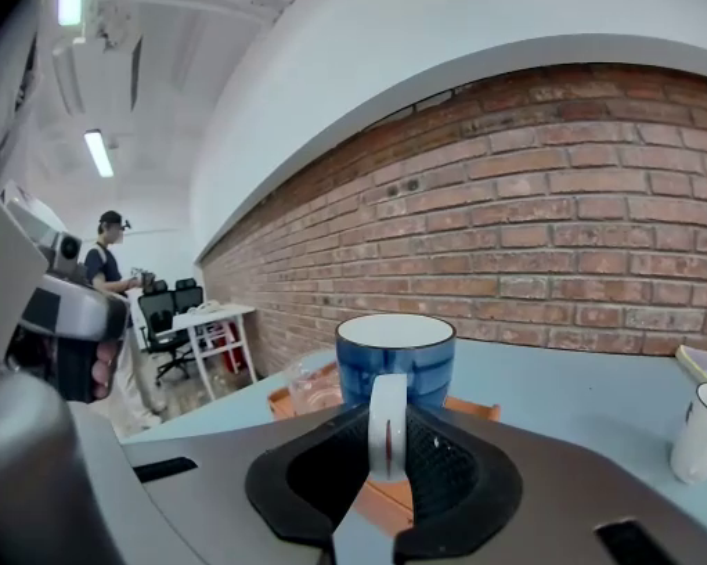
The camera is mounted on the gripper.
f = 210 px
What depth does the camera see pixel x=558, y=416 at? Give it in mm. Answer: 173mm
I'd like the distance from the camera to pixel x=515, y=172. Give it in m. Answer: 0.362m
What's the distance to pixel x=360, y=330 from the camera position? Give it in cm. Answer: 14.2cm
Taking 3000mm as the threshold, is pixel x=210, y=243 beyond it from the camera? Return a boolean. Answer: false
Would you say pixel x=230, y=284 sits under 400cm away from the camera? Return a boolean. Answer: true
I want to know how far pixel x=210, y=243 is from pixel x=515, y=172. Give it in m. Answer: 2.596m
